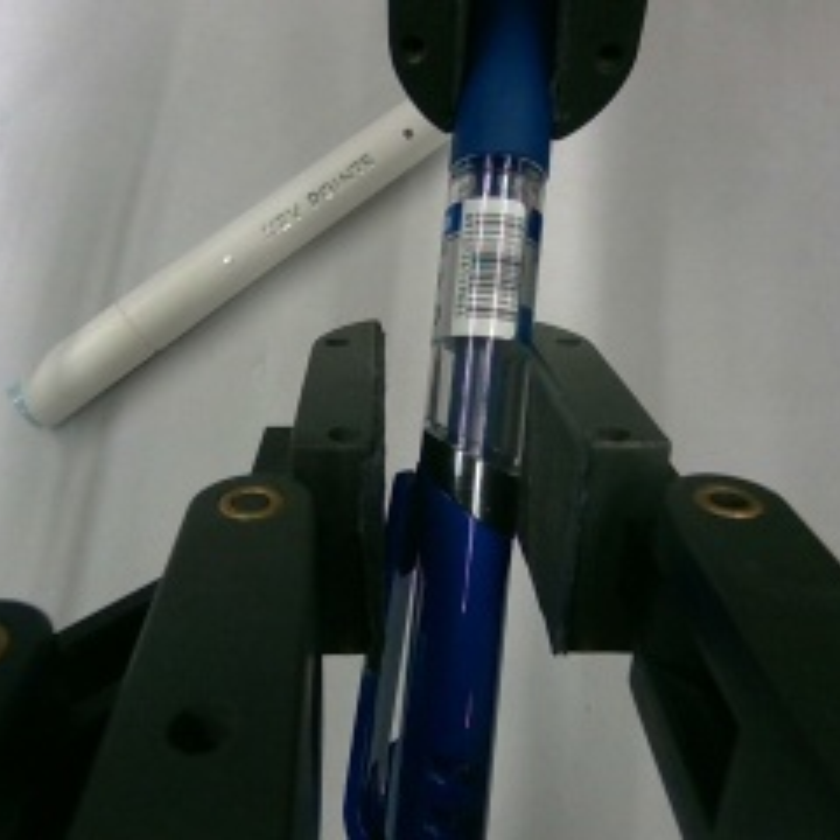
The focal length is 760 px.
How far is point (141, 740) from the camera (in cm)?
4.5
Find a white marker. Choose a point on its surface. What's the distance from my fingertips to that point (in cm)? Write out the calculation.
Where the fingertips would meet: pixel (459, 434), depth: about 11.2 cm
White marker: pixel (166, 306), depth: about 15.4 cm
Forward = object depth - fingertip depth = 15.4 - 11.2 = 4.2 cm
Right of the fingertips: about -5.6 cm
Down from the fingertips: about -2.5 cm
Distance = sqrt(forward^2 + right^2 + down^2) = sqrt(4.2^2 + (-5.6)^2 + (-2.5)^2) = 7.4 cm
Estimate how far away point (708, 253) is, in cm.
16.4
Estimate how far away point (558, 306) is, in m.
0.162
